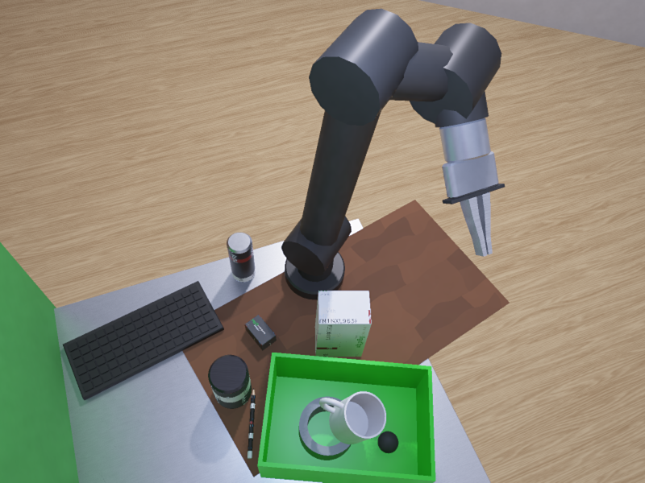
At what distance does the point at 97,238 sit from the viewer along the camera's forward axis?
207.7cm

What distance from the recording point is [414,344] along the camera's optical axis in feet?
3.846

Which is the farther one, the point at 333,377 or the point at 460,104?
the point at 333,377

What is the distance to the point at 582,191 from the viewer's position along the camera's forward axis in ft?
7.595

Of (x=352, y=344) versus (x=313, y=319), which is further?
(x=313, y=319)

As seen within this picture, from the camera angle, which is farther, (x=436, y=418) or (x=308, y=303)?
(x=308, y=303)

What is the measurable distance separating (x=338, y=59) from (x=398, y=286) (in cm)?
68.9

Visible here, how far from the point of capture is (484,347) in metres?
1.920

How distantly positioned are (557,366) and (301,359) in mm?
1238

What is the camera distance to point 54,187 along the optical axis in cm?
219.2

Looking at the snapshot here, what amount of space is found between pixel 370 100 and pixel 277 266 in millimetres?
647

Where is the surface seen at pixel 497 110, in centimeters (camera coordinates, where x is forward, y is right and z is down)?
(254.9, 81.3, -61.1)

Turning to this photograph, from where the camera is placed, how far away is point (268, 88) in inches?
100.45

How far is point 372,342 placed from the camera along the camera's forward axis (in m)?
1.170

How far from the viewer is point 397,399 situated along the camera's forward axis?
1.105m

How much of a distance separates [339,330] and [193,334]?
1.060 feet

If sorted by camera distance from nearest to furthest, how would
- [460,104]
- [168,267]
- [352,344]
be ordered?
[460,104] < [352,344] < [168,267]

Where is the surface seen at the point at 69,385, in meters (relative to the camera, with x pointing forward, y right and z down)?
(1.092, -0.505, 0.287)

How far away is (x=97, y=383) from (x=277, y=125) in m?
1.591

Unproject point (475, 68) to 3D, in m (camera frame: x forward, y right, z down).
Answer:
(0.760, 0.212, -0.240)

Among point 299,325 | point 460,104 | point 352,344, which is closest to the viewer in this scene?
point 460,104

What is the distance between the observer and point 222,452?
103.9cm

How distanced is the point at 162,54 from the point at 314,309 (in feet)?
6.352
